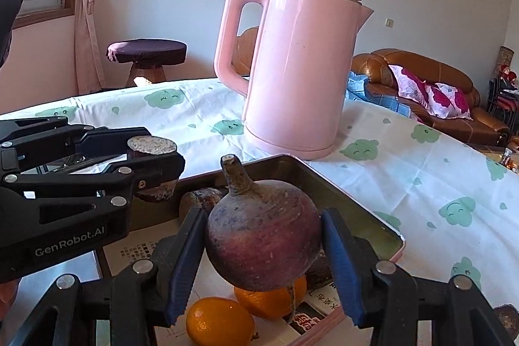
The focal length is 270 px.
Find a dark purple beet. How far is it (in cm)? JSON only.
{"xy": [262, 235], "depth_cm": 9.2}
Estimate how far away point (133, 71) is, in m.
1.779
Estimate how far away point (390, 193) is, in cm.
31.0
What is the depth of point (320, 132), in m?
0.352
